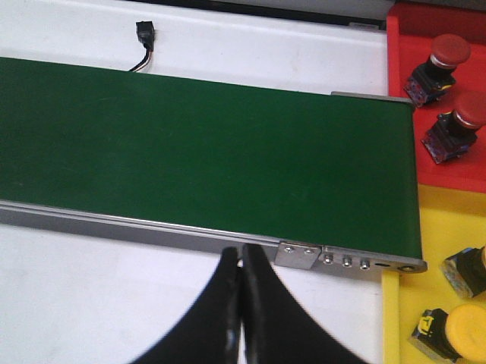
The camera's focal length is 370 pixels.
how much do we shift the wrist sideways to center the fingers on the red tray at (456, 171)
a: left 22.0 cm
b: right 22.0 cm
b
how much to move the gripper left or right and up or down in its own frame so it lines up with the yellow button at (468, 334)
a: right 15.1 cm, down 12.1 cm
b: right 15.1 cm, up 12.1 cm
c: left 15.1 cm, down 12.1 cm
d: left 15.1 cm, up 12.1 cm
a
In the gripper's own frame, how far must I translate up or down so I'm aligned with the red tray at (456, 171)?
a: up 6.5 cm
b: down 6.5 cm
b
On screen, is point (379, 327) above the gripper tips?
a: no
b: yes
a
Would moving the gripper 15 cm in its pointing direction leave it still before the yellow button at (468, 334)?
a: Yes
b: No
b
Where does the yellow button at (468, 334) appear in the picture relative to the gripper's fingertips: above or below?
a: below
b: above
a
